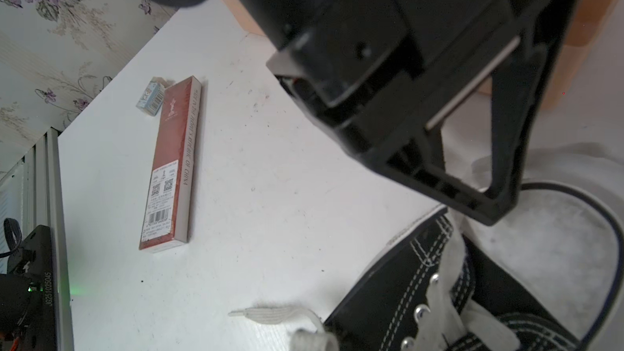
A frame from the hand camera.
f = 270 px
how far away is the red box seen at [168, 196] from the shoe seen at [470, 315]
I'd say 26.0 centimetres.

What is the true length of the red box seen at [168, 196], not its size in pixels?
Approximately 19.1 centimetres.

what is distance of the red box seen at [168, 196] to the camera
I'd estimate 25.8 centimetres.

